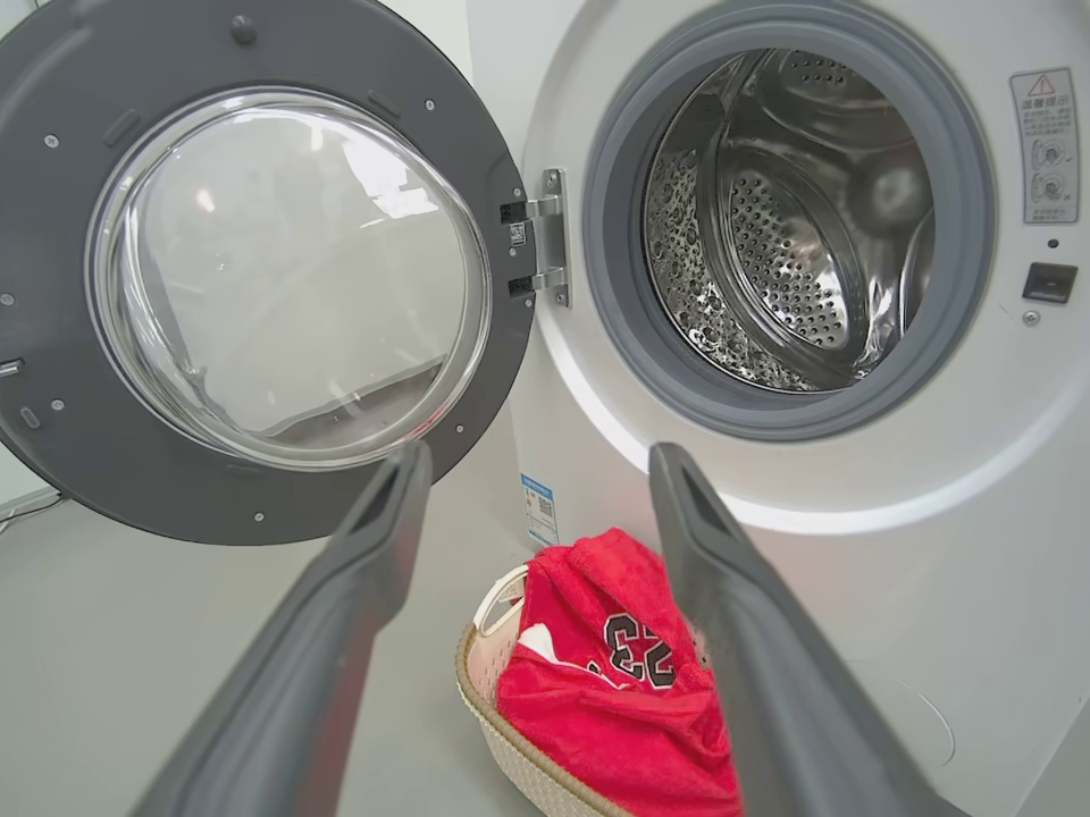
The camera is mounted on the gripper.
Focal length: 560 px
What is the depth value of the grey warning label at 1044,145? 0.294 m
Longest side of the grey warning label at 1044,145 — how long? 0.082 m
